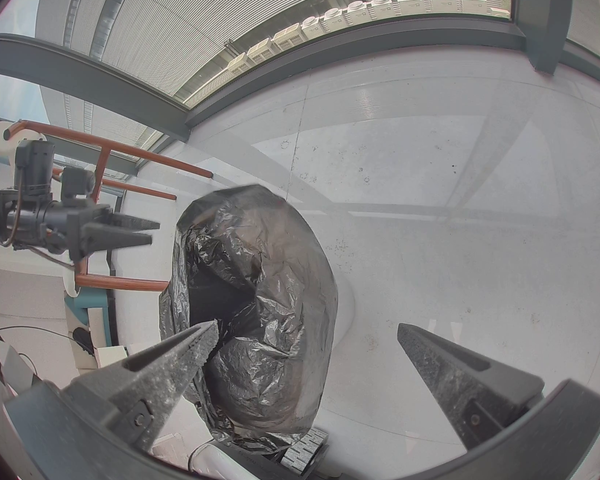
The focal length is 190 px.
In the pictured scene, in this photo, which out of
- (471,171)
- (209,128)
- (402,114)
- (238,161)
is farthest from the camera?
(209,128)

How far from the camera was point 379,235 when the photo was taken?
1.107 feet

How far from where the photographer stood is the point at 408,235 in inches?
12.12

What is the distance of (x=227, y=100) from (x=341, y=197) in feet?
2.288

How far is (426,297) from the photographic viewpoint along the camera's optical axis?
11.00 inches

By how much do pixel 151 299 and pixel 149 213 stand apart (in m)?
0.583

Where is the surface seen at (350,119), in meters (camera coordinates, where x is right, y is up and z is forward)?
(0.117, 0.288, 0.393)

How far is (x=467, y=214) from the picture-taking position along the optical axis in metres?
0.254

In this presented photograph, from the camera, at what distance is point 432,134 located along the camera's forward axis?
0.291m

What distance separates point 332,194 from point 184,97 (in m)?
0.972

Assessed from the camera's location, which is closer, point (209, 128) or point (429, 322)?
point (429, 322)

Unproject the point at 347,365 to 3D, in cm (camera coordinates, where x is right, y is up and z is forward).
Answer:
(9.6, -25.8, 33.8)

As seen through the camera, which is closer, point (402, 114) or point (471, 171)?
point (471, 171)

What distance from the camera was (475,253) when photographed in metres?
0.241

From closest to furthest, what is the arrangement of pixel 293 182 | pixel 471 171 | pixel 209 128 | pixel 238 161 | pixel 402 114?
pixel 471 171 → pixel 402 114 → pixel 293 182 → pixel 238 161 → pixel 209 128

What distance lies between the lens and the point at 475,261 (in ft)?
0.787

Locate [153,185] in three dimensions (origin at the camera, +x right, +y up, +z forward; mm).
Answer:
(-1068, 388, 1146)

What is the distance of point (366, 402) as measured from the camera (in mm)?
303

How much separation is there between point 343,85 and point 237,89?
1.454ft

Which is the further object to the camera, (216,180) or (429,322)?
(216,180)

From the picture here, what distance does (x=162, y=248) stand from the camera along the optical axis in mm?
894

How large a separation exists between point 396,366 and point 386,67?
2.254 feet

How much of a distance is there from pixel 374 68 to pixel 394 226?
0.431 meters
